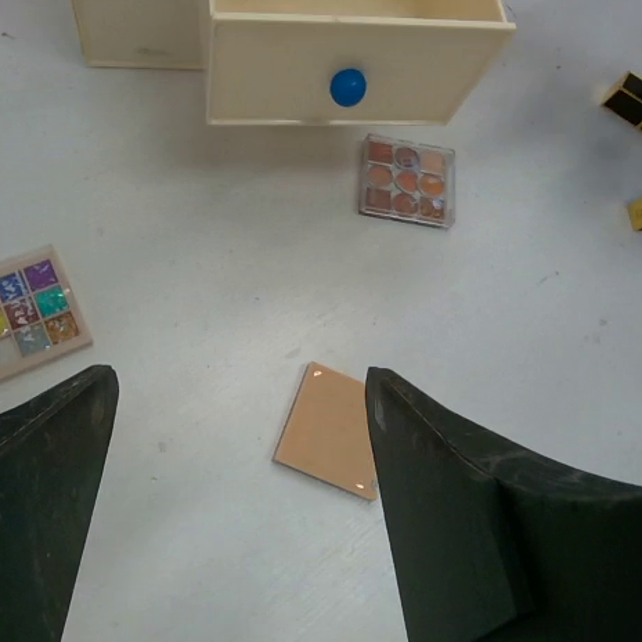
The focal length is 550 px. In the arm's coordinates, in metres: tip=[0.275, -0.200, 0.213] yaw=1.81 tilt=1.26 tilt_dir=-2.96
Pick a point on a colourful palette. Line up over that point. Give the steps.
Colourful palette: pixel (21, 320)
Where the gripper would land: (203, 461)
Error right in the picture: about -0.118 m
Error up in the picture: about 0.083 m
Picture right, in the arm's axes = (cos(yaw), sin(yaw)) = (cos(1.81), sin(1.81)) = (-0.237, 0.972)
Picture up, in the arm's axes = (-sin(yaw), cos(yaw)) = (-0.972, -0.237)
Move = error right * picture right + error up * picture up = -0.118 * (-0.237, 0.972) + 0.083 * (-0.972, -0.237) = (-0.053, -0.134) m
New position = tip + move = (0.275, -0.200) + (-0.053, -0.134) = (0.222, -0.334) m
Distance to move = sqrt((-0.053)^2 + (-0.134)^2) = 0.144 m
Lined up before the move (within 0.02 m)? 0.144 >= 0.02, so no
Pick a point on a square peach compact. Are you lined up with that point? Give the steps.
Square peach compact: pixel (404, 176)
Where the gripper would land: (203, 461)
Error right in the picture: about 0.142 m
Error up in the picture: about 0.209 m
Picture right, in the arm's axes = (cos(yaw), sin(yaw)) = (cos(1.81), sin(1.81)) = (-0.237, 0.972)
Picture up, in the arm's axes = (-sin(yaw), cos(yaw)) = (-0.972, -0.237)
Move = error right * picture right + error up * picture up = 0.142 * (-0.237, 0.972) + 0.209 * (-0.972, -0.237) = (-0.237, 0.088) m
New position = tip + move = (0.275, -0.200) + (-0.237, 0.088) = (0.038, -0.112) m
Distance to move = sqrt((-0.237)^2 + 0.088^2) = 0.253 m
Lined up (within 0.02 m)? 0.253 >= 0.02, so no
